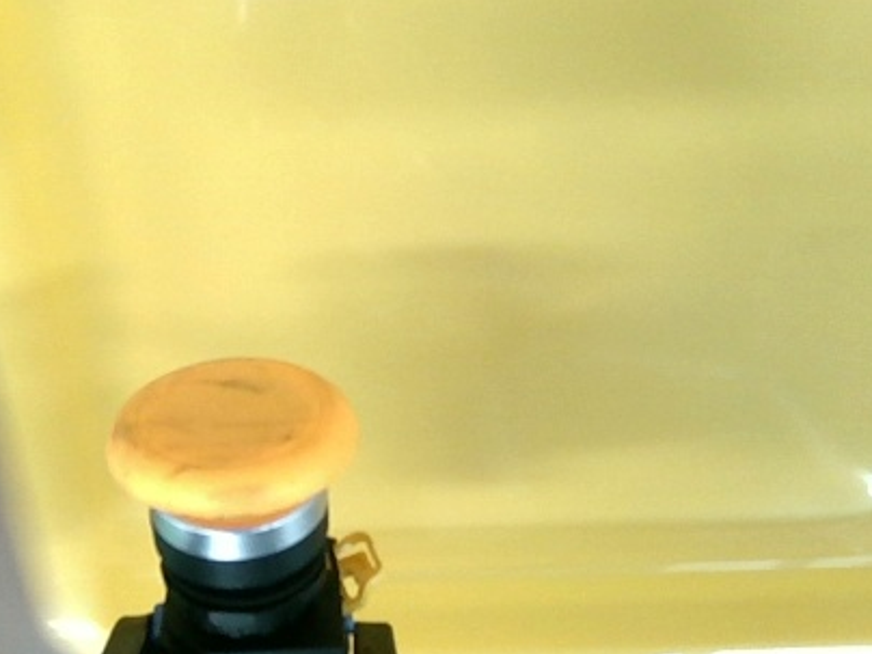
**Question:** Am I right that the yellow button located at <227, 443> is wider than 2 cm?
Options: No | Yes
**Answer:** Yes

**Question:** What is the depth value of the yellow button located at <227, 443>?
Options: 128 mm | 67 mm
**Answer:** 128 mm

